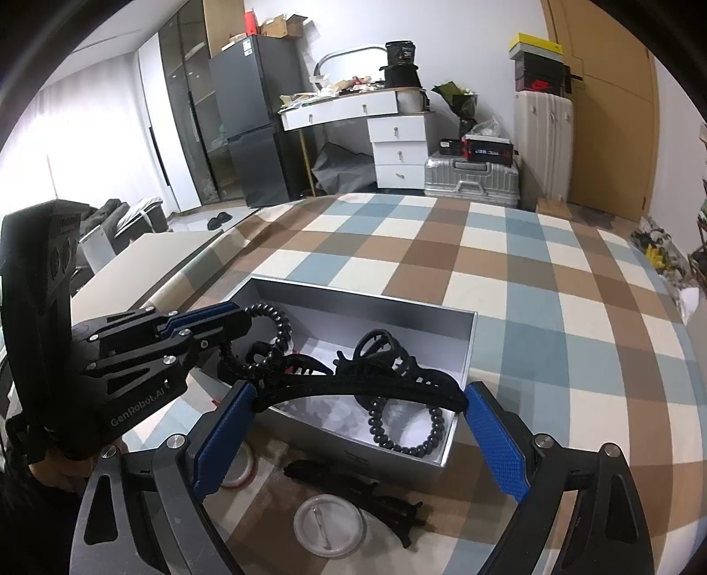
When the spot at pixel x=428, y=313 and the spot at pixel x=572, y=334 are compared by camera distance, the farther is the spot at pixel x=572, y=334.
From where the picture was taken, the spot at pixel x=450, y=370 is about 7.6 inches away.
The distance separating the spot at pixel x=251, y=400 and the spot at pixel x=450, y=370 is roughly 5.7 inches.
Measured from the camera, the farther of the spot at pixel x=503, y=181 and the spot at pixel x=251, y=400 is the spot at pixel x=503, y=181.
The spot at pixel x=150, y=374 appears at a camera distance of 3.6 inches.
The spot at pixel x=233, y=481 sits 5.7 inches from the camera.
